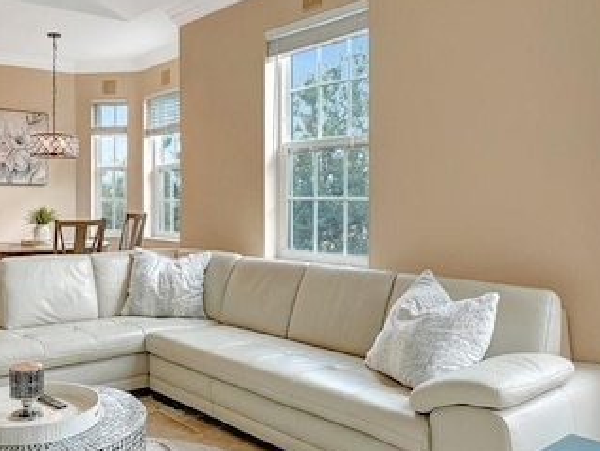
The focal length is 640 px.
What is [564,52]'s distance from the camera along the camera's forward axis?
3.09 metres

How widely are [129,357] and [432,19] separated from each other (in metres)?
2.50

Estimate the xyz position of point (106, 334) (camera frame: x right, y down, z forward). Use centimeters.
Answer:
(-112, 63, 354)

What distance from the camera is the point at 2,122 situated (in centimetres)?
654

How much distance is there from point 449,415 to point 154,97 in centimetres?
546

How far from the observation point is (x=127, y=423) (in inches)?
76.8

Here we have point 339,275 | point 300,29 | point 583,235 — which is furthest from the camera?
point 300,29

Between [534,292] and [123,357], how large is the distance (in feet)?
7.14

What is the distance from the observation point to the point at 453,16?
3.50 metres

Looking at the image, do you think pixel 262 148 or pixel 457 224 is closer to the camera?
pixel 457 224

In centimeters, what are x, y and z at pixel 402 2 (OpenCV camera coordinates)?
(54, -123, 373)

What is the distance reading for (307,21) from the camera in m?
4.27

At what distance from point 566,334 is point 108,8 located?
4.31 meters

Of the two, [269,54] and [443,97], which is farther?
[269,54]

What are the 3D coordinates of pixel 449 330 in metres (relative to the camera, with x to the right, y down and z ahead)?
(0.58, 0.42, 2.65)

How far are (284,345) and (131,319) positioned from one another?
3.76 ft

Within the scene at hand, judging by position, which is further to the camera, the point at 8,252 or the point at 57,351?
the point at 8,252

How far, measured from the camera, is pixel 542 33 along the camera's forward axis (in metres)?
3.16

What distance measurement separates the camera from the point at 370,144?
154 inches

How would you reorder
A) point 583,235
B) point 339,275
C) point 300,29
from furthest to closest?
point 300,29, point 339,275, point 583,235

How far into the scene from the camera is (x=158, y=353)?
357cm

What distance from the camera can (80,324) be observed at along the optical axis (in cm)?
370

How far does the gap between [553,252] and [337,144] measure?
155 centimetres
